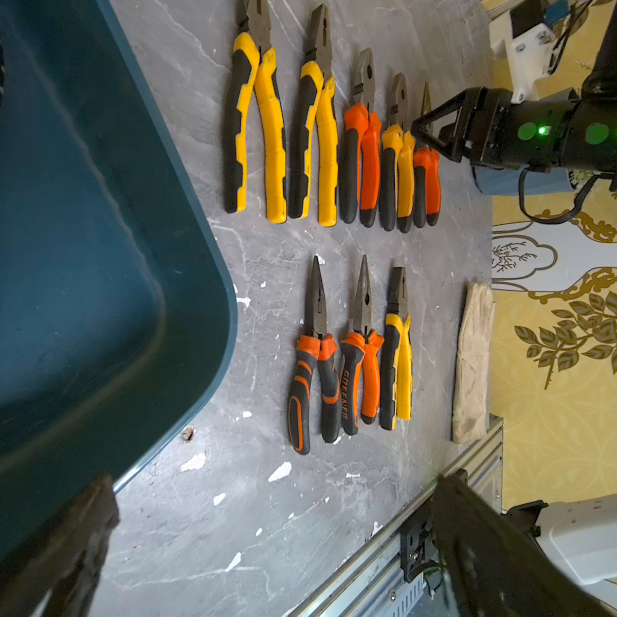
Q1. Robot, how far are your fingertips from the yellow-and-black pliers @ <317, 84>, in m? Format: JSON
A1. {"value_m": 0.299}

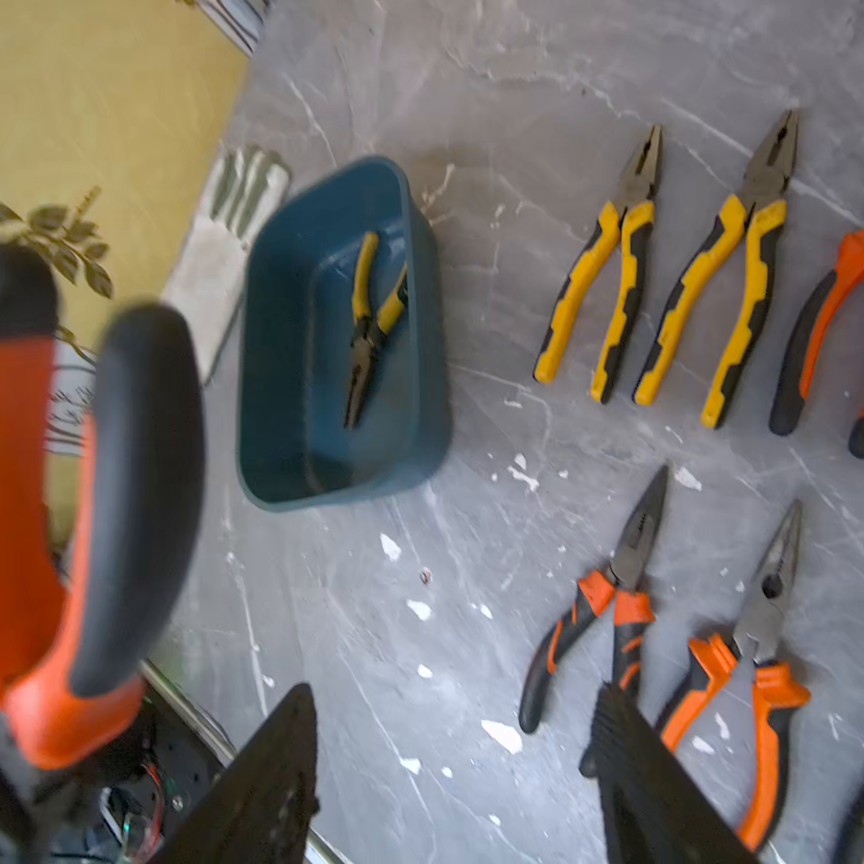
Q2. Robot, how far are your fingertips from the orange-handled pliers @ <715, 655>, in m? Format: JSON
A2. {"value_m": 0.206}

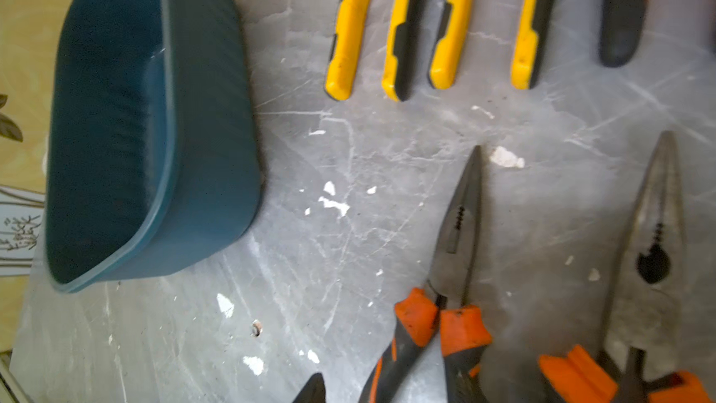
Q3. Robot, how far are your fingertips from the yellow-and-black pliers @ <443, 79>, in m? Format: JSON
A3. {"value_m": 0.131}

